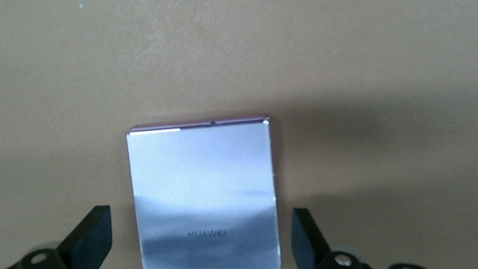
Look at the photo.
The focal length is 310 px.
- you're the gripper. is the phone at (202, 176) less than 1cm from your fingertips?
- No.
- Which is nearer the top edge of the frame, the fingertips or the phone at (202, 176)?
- The phone at (202, 176).
